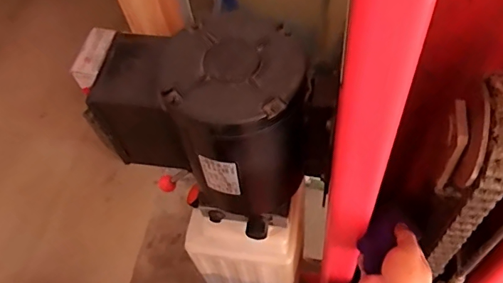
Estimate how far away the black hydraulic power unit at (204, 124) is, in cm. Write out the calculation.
Endpoints: (86, 111), (334, 111)
Physical size ~ 31.6 cm
Size in pixels = 334 - 86 = 248 px
Focal length ~ 460 px
Depth = focal length * physical size / size in pixels = 460 * 31.6 / 248 = 58.6 cm
